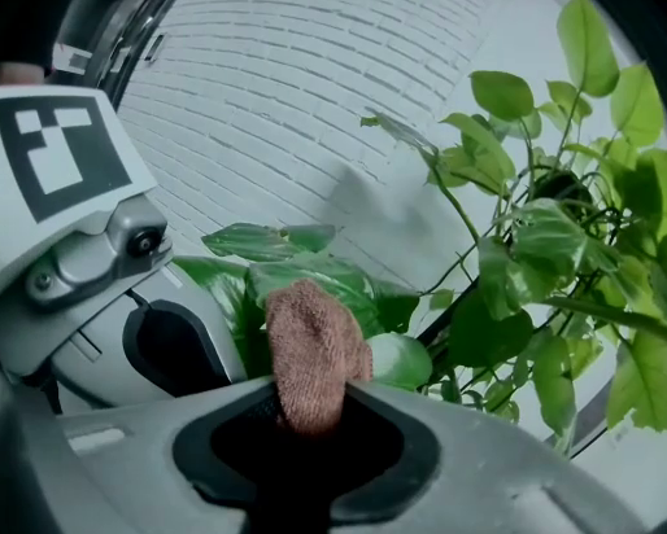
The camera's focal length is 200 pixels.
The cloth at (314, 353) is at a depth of 0.082 metres.
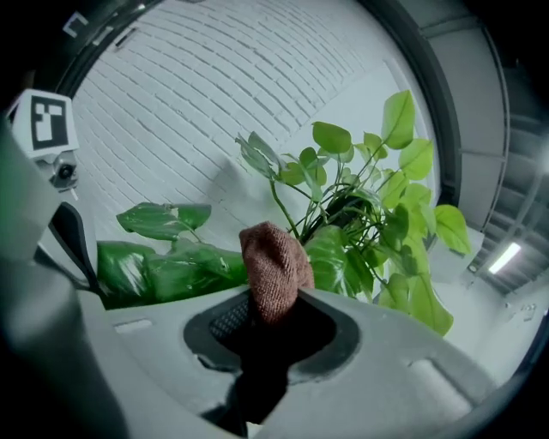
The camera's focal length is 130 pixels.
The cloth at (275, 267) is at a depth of 0.086 metres.
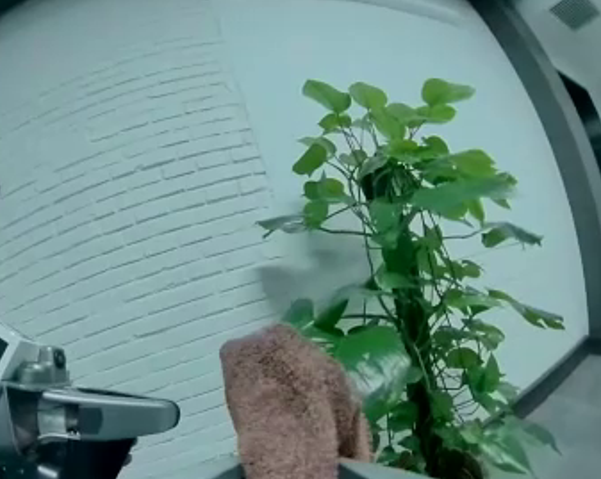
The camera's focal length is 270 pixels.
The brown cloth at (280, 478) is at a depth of 0.055 metres.
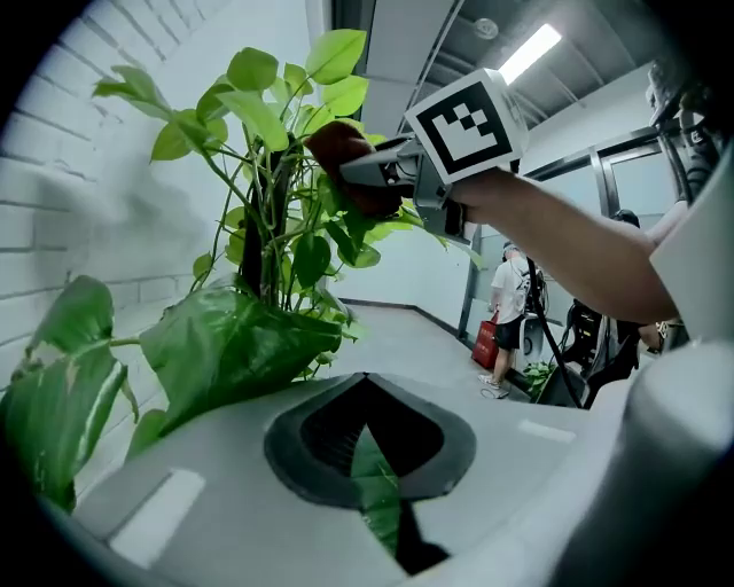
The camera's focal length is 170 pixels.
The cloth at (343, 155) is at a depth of 0.174 metres.
